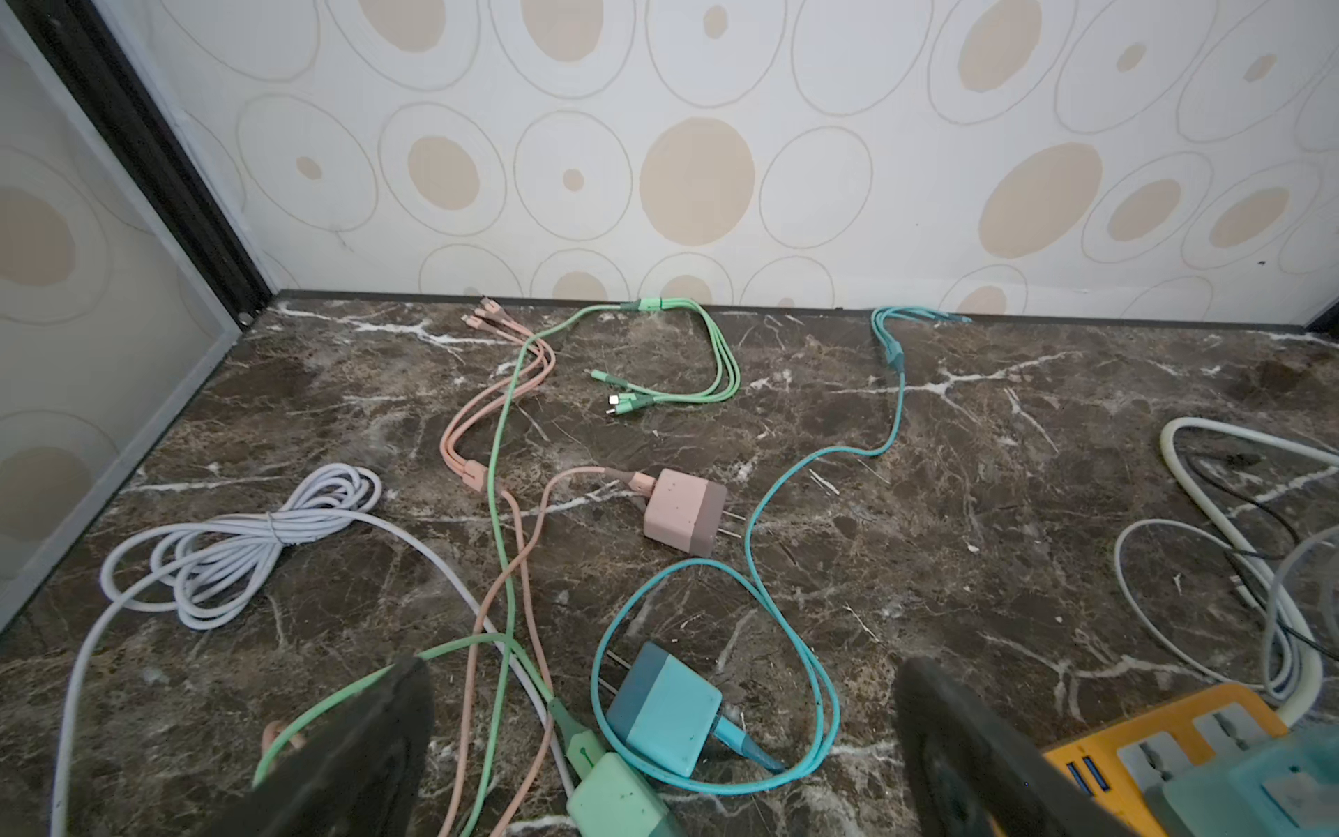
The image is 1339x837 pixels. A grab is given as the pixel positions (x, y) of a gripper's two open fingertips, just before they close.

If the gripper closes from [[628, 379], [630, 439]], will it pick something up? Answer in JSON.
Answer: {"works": true}

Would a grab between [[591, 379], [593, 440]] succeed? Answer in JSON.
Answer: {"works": false, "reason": "misses"}

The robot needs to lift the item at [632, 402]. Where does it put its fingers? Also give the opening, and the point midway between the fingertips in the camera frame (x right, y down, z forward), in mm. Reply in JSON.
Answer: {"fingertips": [[637, 384], [652, 424]], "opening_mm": 42, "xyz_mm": [-15, -11, 380]}

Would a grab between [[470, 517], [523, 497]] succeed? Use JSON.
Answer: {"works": true}

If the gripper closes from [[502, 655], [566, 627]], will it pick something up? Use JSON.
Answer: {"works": false, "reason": "finger_hits_object"}

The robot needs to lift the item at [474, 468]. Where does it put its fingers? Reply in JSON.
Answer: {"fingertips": [[471, 518], [523, 494]]}

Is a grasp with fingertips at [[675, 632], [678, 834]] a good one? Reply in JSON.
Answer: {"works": true}

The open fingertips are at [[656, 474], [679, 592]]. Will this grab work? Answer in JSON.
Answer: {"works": true}

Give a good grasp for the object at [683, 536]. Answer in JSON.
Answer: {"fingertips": [[736, 603], [790, 602]]}

